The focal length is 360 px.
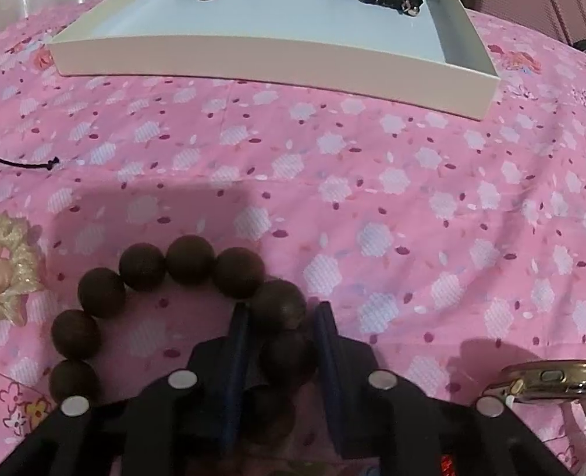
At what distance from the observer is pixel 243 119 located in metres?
0.192

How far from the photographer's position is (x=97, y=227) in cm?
14.9

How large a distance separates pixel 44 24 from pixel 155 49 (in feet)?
0.946

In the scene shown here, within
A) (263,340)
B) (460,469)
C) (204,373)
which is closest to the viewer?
(460,469)

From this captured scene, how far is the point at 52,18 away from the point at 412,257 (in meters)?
0.503

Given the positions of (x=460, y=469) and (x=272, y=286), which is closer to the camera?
(x=460, y=469)

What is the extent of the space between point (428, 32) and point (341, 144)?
0.192 meters

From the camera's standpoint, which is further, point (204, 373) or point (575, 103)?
point (575, 103)

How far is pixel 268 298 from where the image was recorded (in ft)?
0.383

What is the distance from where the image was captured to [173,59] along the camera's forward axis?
0.209 meters

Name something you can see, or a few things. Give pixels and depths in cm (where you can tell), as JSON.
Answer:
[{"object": "shallow white tray", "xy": [280, 56], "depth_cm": 19.5}, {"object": "brown wooden bead bracelet", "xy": [187, 259]}, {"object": "gold watch", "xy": [565, 384], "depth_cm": 8.0}]

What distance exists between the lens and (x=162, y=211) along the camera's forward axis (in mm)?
155

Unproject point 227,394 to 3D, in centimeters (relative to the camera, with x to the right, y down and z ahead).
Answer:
(-1.4, 3.5, 7.3)

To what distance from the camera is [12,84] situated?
224 millimetres

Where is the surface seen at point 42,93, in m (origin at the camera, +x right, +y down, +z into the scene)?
(-0.199, -0.112, 0.216)

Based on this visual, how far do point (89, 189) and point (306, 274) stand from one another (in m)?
0.119

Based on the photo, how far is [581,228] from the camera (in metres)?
0.151

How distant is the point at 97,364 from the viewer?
0.115 m
